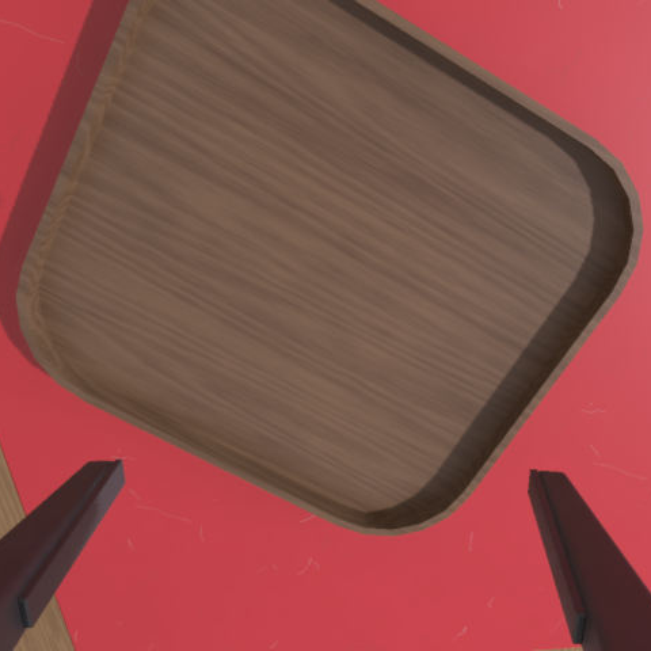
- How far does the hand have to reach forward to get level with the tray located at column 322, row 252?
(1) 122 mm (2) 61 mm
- (1)
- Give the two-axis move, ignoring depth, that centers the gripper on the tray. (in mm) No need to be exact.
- 13 mm to the left, 3 mm up
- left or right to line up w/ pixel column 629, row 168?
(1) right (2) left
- (1)
